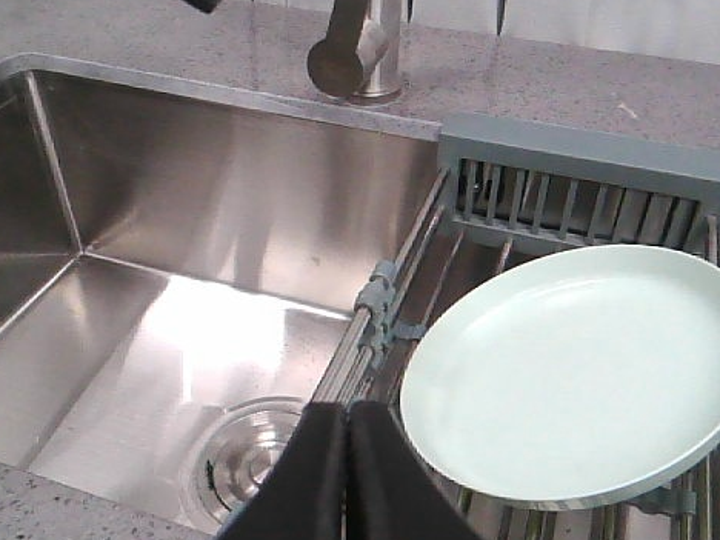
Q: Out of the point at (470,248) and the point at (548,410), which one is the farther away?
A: point at (470,248)
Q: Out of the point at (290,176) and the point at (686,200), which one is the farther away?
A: point at (290,176)
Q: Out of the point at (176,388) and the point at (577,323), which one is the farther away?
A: point at (176,388)
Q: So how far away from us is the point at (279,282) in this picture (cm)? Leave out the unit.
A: 68.1
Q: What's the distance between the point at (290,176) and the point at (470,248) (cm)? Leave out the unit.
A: 15.8
